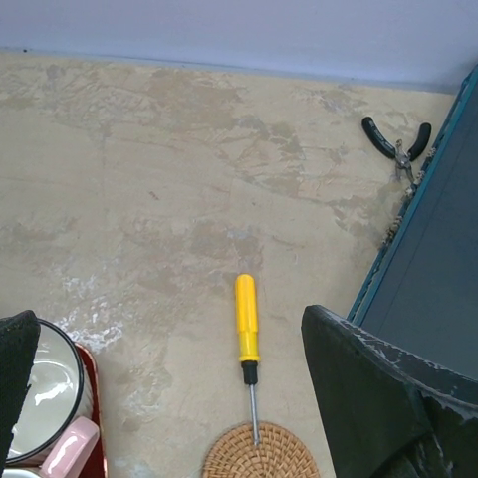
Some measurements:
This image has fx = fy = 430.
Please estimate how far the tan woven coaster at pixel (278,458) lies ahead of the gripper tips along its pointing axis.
2.3 cm from the fingertips.
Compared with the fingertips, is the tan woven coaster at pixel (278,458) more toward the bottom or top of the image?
The tan woven coaster at pixel (278,458) is nearer the bottom of the image than the fingertips.
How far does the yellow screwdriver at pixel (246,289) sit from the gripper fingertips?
Around 25.4 cm to the yellow screwdriver.
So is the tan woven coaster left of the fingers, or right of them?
Right, as far as I can tell.
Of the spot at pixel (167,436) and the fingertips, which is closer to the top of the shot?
The fingertips are closer to the top edge than the spot at pixel (167,436).
